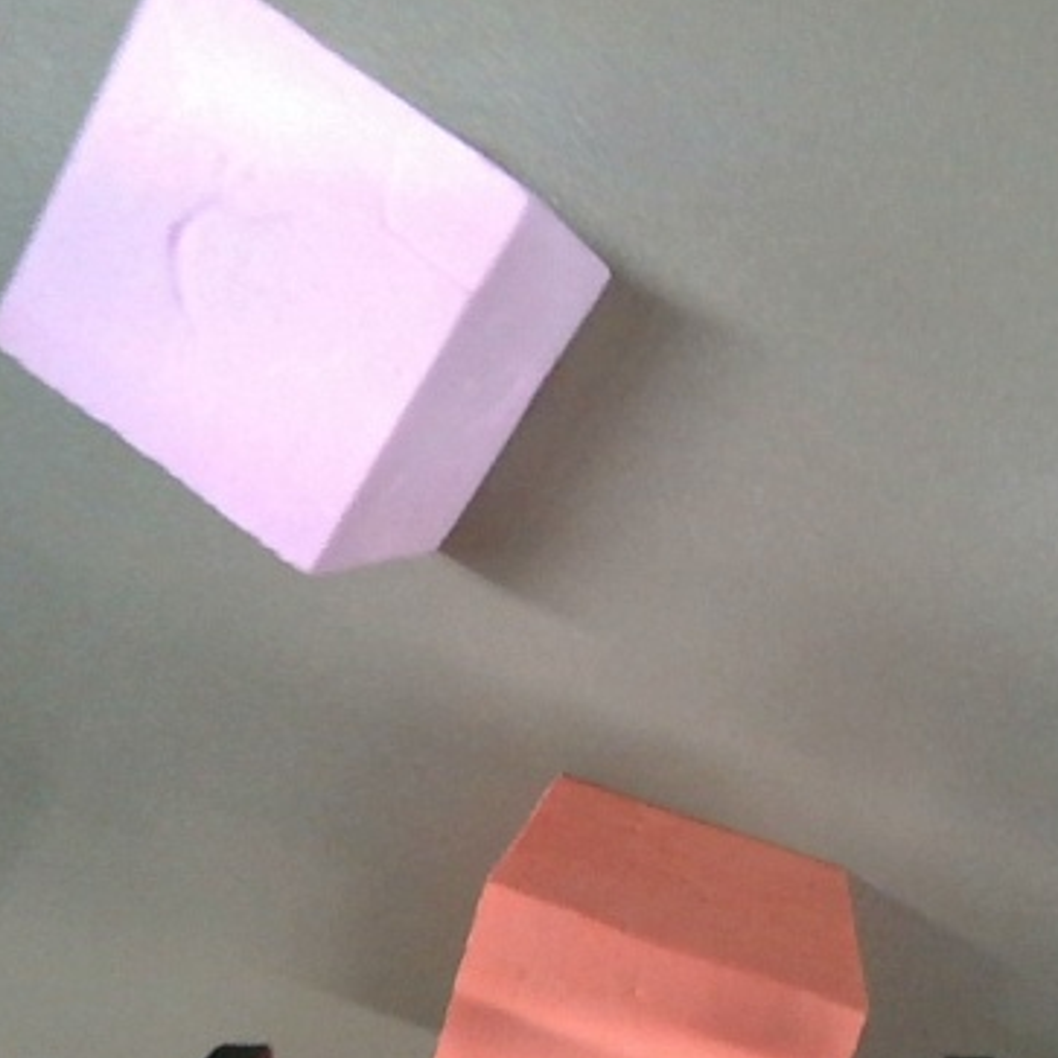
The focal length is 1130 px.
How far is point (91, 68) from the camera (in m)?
0.21
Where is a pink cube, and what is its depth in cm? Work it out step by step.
Pixel: (295, 272)
Endpoints: (155, 458), (406, 104)
Apparent size = √((406 − 155)² + (458 − 104)²) = 434 px
Real size ≈ 6.2 cm
Distance from the camera = focal length × real size / apparent size = 1130 × 6.2 / 434 = 16.1 cm
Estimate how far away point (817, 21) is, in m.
0.20
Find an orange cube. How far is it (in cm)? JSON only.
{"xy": [645, 1041], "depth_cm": 17.6}
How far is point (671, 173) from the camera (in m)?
0.21
